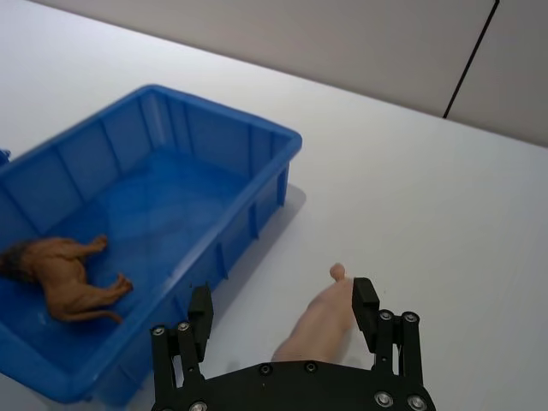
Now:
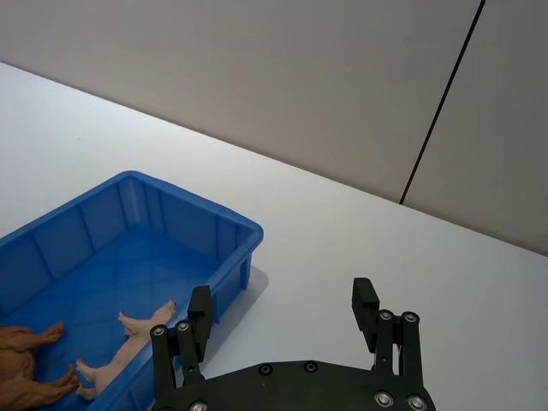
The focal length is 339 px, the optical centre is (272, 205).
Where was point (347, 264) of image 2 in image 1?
[390, 181]
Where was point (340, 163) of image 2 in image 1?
[379, 77]
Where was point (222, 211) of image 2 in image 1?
[254, 121]
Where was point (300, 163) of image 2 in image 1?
[334, 81]
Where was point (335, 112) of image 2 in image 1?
[374, 15]
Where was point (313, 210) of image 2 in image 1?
[351, 128]
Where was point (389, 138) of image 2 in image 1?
[438, 41]
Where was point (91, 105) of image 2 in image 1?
[106, 33]
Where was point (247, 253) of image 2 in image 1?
[284, 163]
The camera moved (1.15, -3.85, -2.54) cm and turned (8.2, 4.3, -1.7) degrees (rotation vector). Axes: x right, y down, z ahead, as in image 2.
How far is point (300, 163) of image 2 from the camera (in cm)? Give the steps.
In image 1: (334, 81)
Lens distortion: small
With the camera's turn undone = (334, 81) rotated by (-8.2, -4.3, 1.7) degrees = (309, 136)
Shift in y = 136 - 163 = -27 px
Pixels from centre = 136 - 205 = -69 px
Depth = (focal length * move down - pixels from centre * move ahead) / shift = (339 * (-3.85) - (-69) * (-2.54)) / (-27) = (-1305.15 - 175.26) / (-27) = -1480.41 / (-27) = 54.8 cm
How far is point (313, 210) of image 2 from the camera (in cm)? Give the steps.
In image 1: (351, 128)
Lens distortion: small
With the camera's turn undone = (351, 128) rotated by (-8.2, -4.3, 1.7) degrees = (325, 180)
Shift in y = 180 - 210 = -30 px
Pixels from centre = 180 - 205 = -25 px
Depth = (focal length * move down - pixels from centre * move ahead) / shift = (339 * (-3.85) - (-25) * (-2.54)) / (-30) = (-1305.15 - 63.5) / (-30) = -1368.65 / (-30) = 45.6 cm
